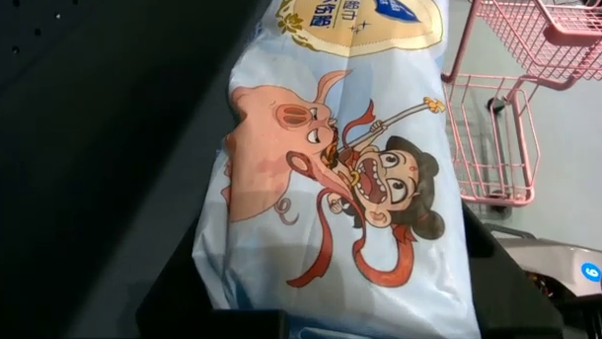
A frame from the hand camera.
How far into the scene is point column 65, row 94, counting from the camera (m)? 0.249
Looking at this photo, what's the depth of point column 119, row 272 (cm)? 18.1
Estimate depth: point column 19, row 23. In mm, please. 258
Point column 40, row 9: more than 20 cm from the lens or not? Yes.
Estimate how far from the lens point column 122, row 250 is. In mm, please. 188
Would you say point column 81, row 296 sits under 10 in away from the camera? Yes.
